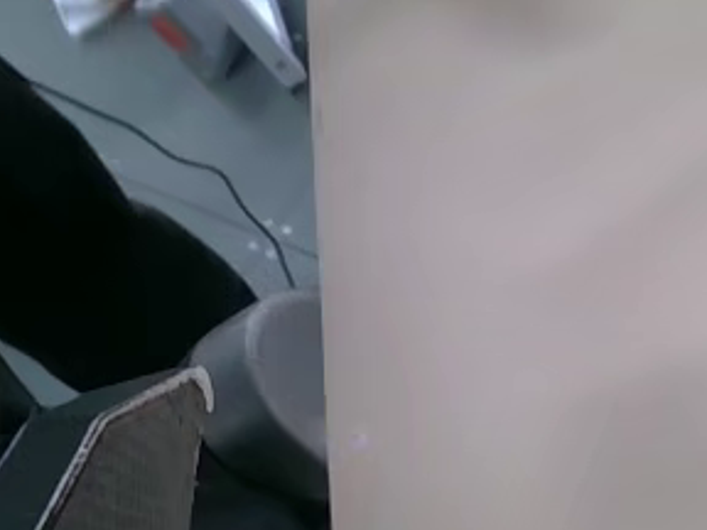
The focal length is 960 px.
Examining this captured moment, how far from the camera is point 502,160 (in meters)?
0.233

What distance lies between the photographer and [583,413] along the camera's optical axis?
0.185 m

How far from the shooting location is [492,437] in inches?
7.64

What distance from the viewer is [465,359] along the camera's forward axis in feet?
0.683

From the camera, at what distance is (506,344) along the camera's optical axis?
0.204 metres

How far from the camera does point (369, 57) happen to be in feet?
0.931

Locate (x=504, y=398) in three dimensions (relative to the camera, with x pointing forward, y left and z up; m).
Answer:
(0.197, -0.031, -0.028)

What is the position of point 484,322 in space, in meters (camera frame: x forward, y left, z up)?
(0.210, -0.029, -0.013)

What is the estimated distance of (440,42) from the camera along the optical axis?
0.269 m

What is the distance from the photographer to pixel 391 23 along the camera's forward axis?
286 mm

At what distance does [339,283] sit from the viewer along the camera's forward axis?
0.243 m
